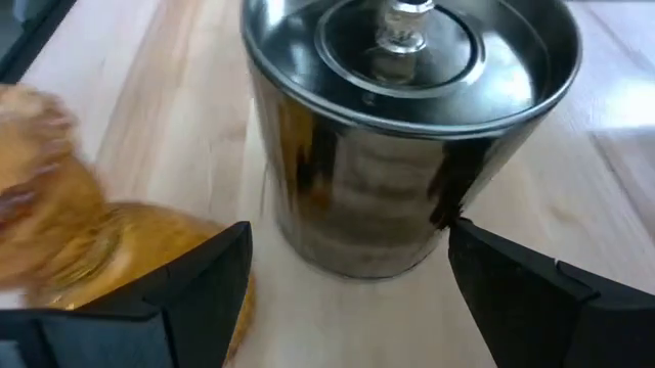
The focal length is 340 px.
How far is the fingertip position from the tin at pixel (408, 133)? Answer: 0.055 meters
